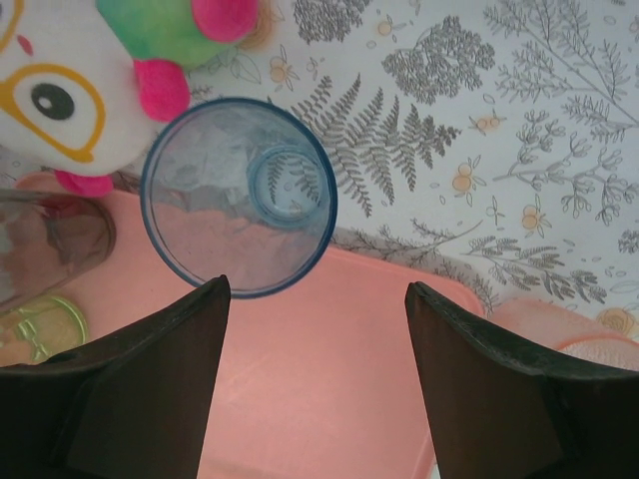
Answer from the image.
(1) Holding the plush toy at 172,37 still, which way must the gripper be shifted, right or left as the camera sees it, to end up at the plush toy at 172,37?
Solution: left
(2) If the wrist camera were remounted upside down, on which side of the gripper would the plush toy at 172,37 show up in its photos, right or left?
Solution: right
